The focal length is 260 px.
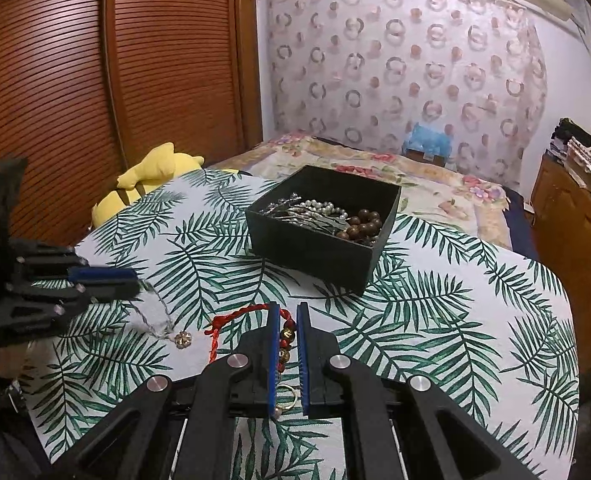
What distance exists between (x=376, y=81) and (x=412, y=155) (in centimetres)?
66.4

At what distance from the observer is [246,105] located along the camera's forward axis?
4.395 ft

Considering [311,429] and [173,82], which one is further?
[173,82]

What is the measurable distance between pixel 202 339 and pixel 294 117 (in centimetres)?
230.2

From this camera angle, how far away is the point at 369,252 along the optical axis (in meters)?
0.199

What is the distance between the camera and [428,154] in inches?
64.58

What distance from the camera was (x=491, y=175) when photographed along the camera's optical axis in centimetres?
152.0

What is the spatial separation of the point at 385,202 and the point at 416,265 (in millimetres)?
84

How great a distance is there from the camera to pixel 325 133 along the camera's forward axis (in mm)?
2114

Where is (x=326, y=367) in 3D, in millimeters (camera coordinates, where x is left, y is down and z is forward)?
(-10, 41, 77)

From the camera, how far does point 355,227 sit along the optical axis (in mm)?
255

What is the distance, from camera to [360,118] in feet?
6.218

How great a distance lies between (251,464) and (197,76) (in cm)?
132.3

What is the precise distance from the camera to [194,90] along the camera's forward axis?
0.995 m

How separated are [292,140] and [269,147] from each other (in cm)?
16.2

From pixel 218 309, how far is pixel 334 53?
215.9 cm

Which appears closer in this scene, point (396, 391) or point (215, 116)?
point (396, 391)

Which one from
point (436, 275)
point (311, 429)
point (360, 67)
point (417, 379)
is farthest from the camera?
point (360, 67)

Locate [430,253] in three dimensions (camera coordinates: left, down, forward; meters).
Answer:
(-0.157, 0.015, 0.272)

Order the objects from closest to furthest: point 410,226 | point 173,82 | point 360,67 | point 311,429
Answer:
point 311,429, point 410,226, point 173,82, point 360,67

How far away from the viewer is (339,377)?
0.072 meters

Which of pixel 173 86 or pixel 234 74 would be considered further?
pixel 234 74

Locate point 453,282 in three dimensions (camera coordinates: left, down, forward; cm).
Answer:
(-16.8, 4.4, 23.5)
